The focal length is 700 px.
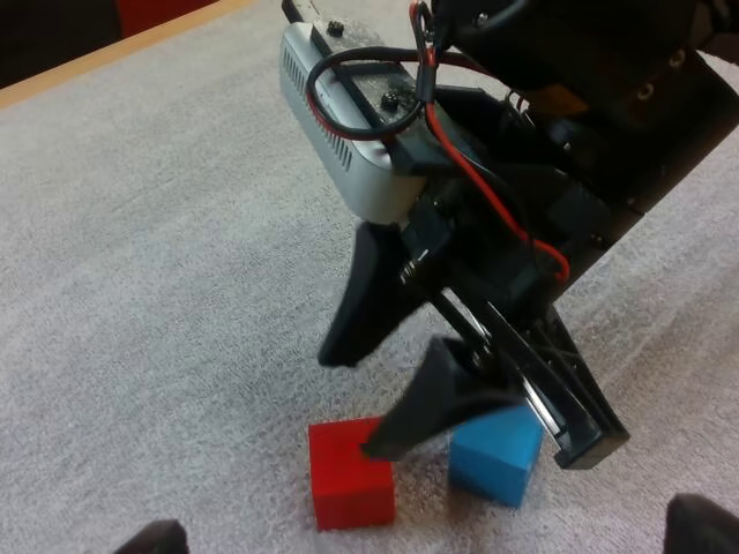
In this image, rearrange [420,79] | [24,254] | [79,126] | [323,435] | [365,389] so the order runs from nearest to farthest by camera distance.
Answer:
[420,79]
[323,435]
[365,389]
[24,254]
[79,126]

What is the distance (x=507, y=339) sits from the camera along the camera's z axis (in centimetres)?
24.3

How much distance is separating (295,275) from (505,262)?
270mm

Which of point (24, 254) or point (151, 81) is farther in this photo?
point (151, 81)

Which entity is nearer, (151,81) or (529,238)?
(529,238)

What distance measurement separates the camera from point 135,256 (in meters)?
0.51

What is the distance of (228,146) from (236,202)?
0.08 meters

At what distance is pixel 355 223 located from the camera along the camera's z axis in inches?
20.64

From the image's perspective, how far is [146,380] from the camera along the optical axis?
43.5 centimetres

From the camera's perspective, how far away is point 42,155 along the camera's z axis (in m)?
0.60

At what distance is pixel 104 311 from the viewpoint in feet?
1.56

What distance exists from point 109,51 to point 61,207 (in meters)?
0.24

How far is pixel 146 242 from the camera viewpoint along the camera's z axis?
0.52 m

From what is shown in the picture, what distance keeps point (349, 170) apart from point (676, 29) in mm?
102

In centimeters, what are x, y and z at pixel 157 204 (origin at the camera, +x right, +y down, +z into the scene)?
(-17.7, -6.6, 55.0)

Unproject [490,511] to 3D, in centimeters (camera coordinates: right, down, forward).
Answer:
(5.5, 11.6, 36.7)

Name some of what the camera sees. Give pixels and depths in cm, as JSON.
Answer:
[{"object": "blue cube", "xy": [497, 456], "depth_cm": 34.2}, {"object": "red cube", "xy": [352, 473], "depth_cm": 34.0}]

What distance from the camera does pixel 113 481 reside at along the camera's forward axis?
0.39 m
